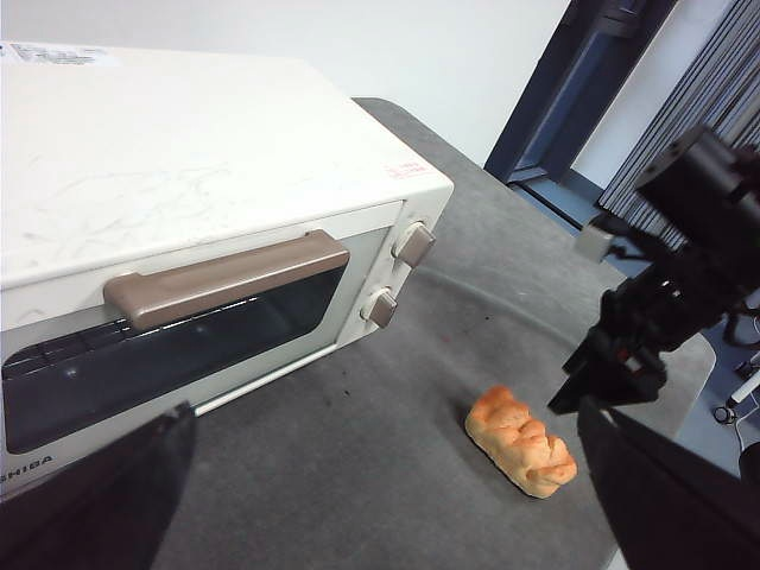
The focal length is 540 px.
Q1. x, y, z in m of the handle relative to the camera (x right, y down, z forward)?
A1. (-0.105, 0.006, 0.243)

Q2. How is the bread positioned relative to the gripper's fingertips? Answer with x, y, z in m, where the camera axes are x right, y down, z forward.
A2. (0.127, 0.124, 0.345)

